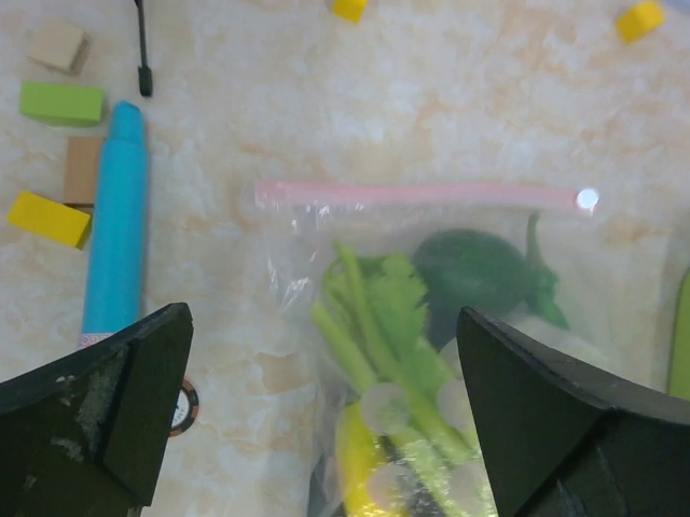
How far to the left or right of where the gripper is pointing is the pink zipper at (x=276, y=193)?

Left 34 mm

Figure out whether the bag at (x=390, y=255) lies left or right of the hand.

Right

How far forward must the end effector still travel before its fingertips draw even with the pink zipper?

186 mm

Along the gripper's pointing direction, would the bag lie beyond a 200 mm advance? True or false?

False

